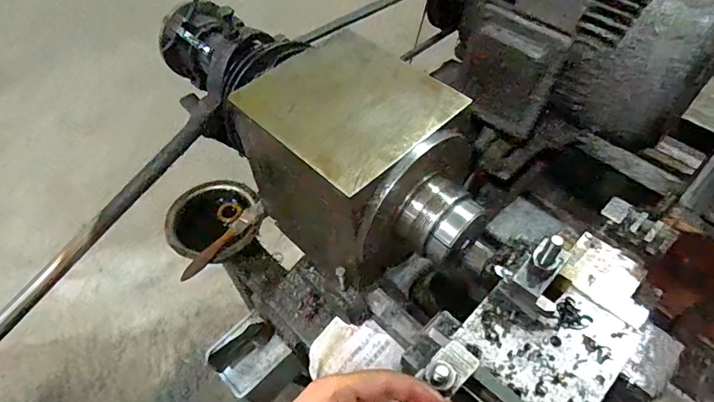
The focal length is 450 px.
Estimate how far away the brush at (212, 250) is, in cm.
60.7
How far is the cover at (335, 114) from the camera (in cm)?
41.2
